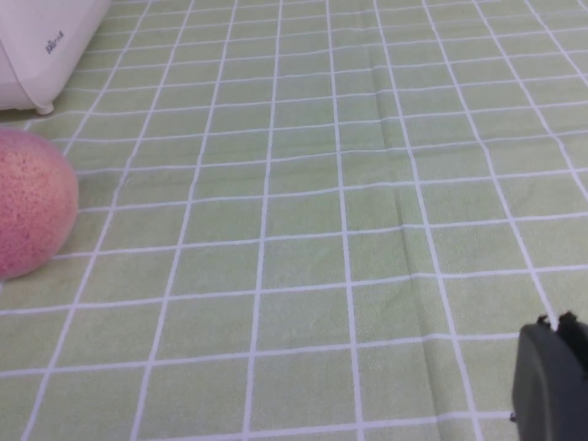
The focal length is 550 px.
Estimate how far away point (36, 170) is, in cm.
28.5
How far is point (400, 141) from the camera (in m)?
0.378
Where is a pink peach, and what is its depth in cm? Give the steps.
Pixel: (3, 178)
Endpoints: (5, 127), (5, 278)
Size in pixels = 278 - 127 = 151 px
True size ~ 7.8 cm
Depth = focal length * true size / size in pixels = 550 * 7.8 / 151 = 28.4 cm
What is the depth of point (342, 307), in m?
0.278
